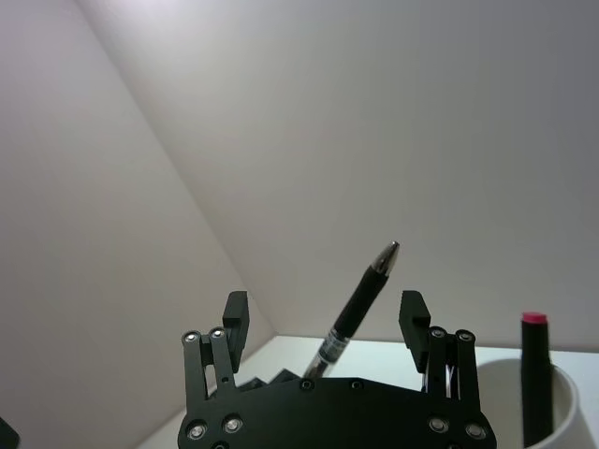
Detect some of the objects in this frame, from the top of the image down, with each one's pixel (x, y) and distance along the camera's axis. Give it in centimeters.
black pen: [374, 278], 17.1 cm
black marker: [536, 367], 22.3 cm
white cup: [499, 381], 26.0 cm

